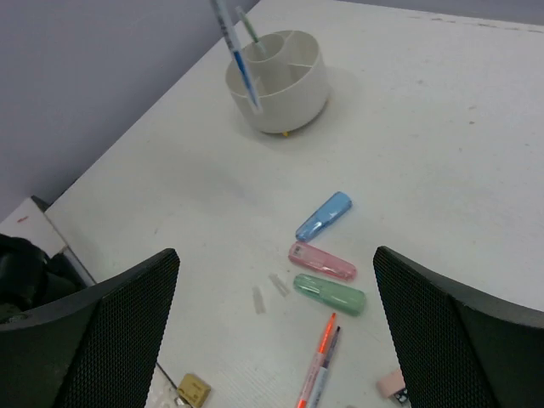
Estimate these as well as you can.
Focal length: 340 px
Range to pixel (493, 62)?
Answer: 48.2 cm, roughly.
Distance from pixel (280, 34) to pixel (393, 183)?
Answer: 26.6 cm or so.
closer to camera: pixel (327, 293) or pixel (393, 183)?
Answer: Pixel (327, 293) is the nearer one.
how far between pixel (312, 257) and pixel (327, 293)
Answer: Just about 4.9 cm.
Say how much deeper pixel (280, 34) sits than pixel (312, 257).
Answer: Pixel (280, 34) is 7.3 cm farther back.
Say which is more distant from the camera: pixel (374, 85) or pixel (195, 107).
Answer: Pixel (195, 107), by depth.
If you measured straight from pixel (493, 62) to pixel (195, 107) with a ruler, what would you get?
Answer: About 50.5 cm.
